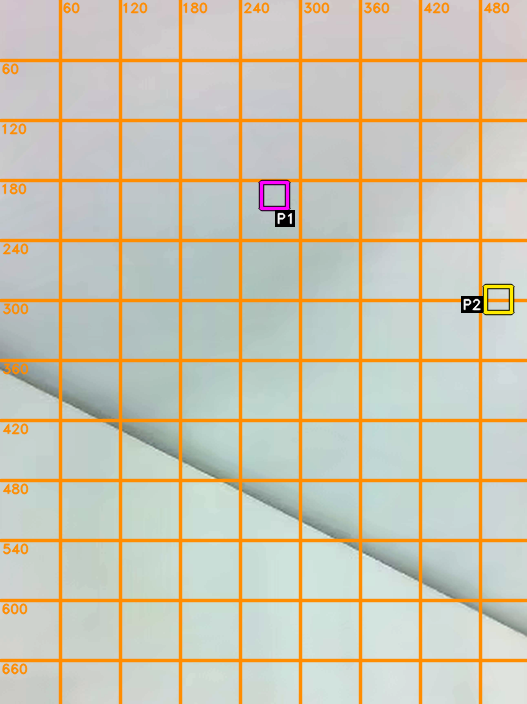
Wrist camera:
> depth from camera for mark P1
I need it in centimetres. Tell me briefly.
Roughly 36.6 centimetres from the viewpoint.
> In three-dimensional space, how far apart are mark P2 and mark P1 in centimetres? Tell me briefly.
About 9.8 centimetres apart.
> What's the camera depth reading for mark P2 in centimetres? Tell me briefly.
Looks like 39.1 centimetres.
